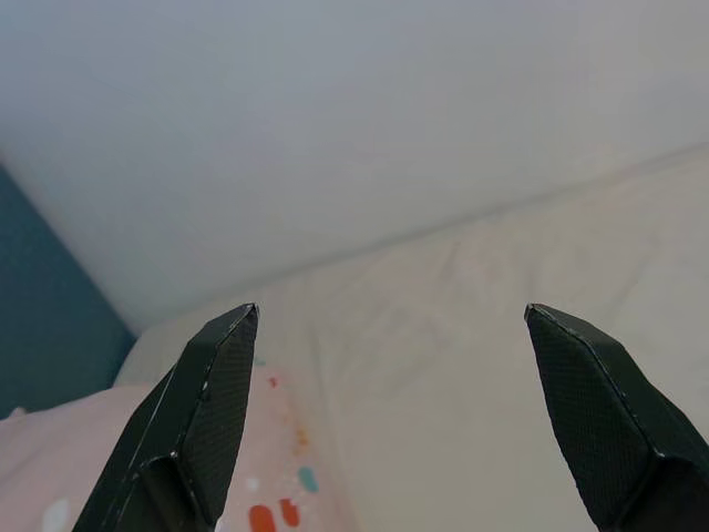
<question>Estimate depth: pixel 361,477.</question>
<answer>That's 463 mm.</answer>
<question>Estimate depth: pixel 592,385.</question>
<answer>That's 82 mm.</answer>
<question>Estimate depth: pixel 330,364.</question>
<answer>That's 622 mm.</answer>
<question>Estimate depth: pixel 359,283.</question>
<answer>That's 792 mm.</answer>
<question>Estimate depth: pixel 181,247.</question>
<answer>That's 802 mm.</answer>
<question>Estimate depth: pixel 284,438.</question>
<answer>That's 511 mm.</answer>
